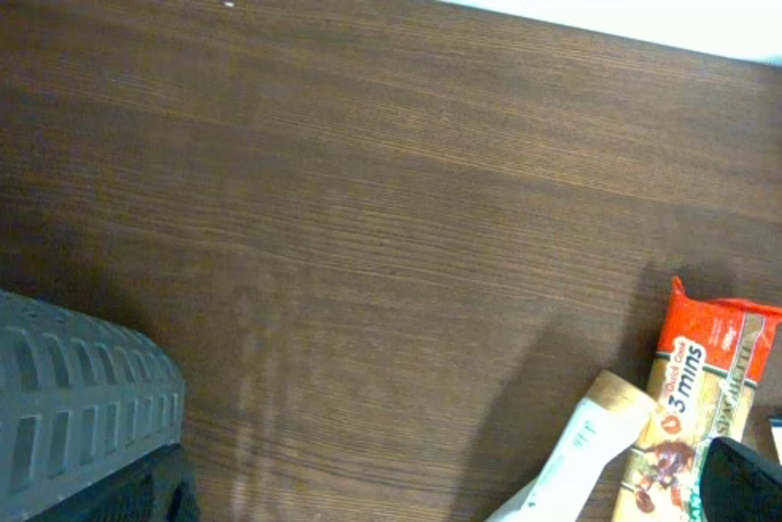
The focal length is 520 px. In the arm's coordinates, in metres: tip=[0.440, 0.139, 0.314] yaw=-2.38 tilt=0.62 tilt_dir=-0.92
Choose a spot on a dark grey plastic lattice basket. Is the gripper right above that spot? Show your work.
Dark grey plastic lattice basket: pixel (62, 389)
Where the gripper would land: (418, 392)
Error right in the picture ≈ -0.155 m
Error up in the picture ≈ 0.008 m
Picture right, in the arm's axes = (cos(yaw), sin(yaw)) = (cos(-2.38), sin(-2.38)) = (-0.724, -0.690)
Picture up, in the arm's axes = (-sin(yaw), cos(yaw)) = (0.690, -0.724)
Move = error right × picture right + error up × picture up = -0.155 × (-0.724, -0.690) + 0.008 × (0.690, -0.724) = (0.118, 0.101) m
New position = tip + move = (0.440, 0.139) + (0.118, 0.101) = (0.558, 0.240) m
Distance to move = √(0.118² + 0.101²) = 0.155 m
Lined up (within 0.02 m)? 0.155 ≥ 0.02, so no
